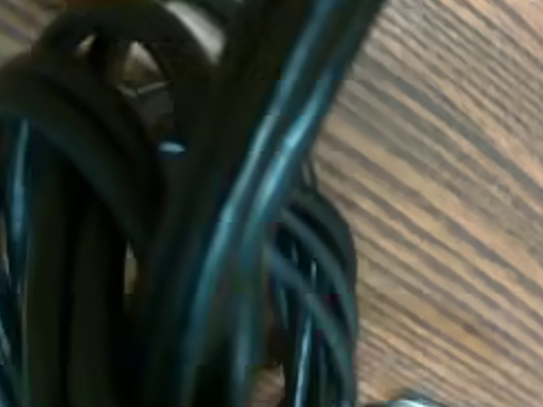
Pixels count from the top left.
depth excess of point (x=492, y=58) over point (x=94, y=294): 77 mm
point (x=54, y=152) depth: 84 mm
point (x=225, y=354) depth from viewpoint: 70 mm
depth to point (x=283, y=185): 67 mm
